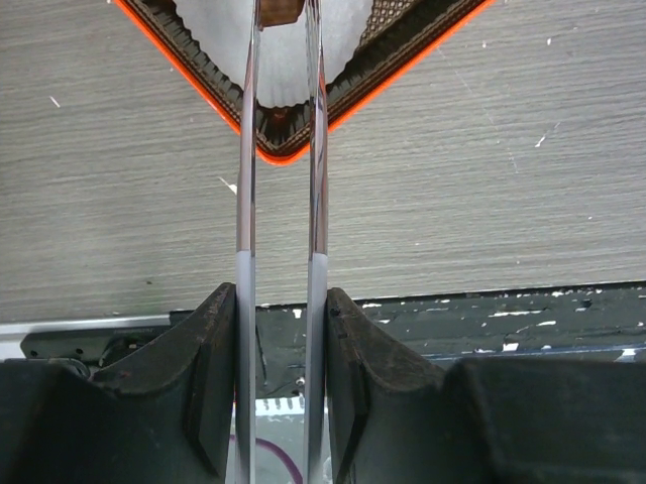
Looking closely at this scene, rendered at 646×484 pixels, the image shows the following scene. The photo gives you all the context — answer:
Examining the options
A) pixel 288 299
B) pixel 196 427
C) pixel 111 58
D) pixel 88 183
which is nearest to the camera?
pixel 196 427

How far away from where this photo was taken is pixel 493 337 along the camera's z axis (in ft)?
1.198

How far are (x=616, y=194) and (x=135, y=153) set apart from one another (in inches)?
12.33

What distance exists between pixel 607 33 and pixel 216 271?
278mm

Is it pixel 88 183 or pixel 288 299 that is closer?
pixel 88 183

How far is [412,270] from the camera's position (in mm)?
327

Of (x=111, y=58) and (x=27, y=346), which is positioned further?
(x=27, y=346)

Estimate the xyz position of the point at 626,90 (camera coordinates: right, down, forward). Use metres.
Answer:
(0.173, -0.087, 0.265)

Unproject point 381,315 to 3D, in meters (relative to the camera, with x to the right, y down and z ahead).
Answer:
(0.045, 0.058, 0.349)

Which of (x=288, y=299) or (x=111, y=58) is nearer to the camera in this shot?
(x=111, y=58)

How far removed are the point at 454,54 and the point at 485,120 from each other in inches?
1.74

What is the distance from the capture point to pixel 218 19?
21.4 cm

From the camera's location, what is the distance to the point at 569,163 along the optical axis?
28.8 centimetres

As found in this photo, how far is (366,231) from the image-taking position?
0.308 meters

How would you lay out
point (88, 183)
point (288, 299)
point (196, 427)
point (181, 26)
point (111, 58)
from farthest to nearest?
point (288, 299), point (88, 183), point (111, 58), point (181, 26), point (196, 427)

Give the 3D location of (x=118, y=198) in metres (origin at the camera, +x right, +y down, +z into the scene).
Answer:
(-0.139, -0.030, 0.285)

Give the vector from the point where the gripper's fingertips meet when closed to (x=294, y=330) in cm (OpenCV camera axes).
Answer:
(-0.9, 5.3, 20.5)

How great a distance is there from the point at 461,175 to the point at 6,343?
1.273 ft

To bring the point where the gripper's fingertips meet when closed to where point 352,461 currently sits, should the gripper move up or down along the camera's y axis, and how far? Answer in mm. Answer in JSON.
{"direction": "down", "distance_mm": 26}

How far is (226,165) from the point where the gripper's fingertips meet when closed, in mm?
152

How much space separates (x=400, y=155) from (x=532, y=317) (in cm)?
17.9

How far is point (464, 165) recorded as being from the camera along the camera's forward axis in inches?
11.21

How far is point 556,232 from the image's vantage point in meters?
0.315

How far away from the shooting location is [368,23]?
0.221m

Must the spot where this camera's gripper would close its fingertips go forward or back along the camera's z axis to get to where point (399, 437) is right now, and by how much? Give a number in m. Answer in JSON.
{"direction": "back", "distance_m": 0.093}

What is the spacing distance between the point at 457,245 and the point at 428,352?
10.5 cm

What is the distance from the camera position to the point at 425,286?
0.336 m
